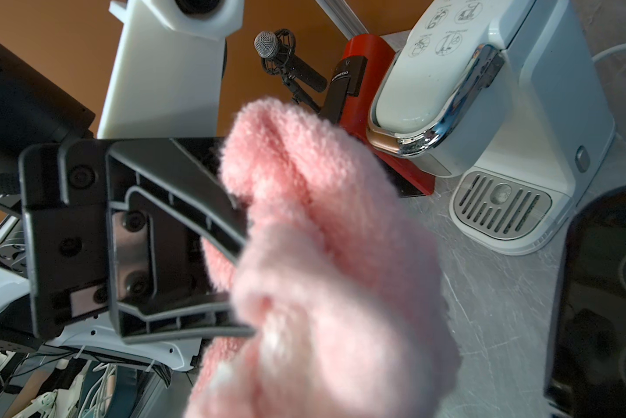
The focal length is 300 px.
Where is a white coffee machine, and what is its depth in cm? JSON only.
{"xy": [490, 105], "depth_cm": 24.9}
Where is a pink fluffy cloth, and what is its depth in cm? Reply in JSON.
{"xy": [347, 363], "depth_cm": 5.3}
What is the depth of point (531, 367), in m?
0.296
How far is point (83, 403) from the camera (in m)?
0.824
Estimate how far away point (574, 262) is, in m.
0.133
